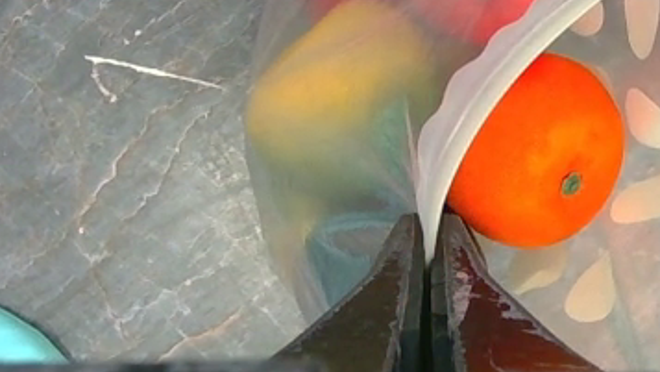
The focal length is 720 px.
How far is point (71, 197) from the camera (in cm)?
35.7
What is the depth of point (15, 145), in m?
0.350
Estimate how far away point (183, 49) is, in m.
0.354
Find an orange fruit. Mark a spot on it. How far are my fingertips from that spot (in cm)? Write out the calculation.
Where the fingertips would meet: at (428, 227), depth: about 14.9 cm
Orange fruit: at (542, 163), depth: about 26.4 cm
Ahead = object depth - fingertip depth = 26.4 - 14.9 = 11.5 cm
Right of the fingertips: about 4.0 cm
Down from the fingertips: about -0.8 cm
Straight-line distance = sqrt(ahead^2 + right^2 + down^2) = sqrt(11.5^2 + 4.0^2 + (-0.8)^2) = 12.2 cm
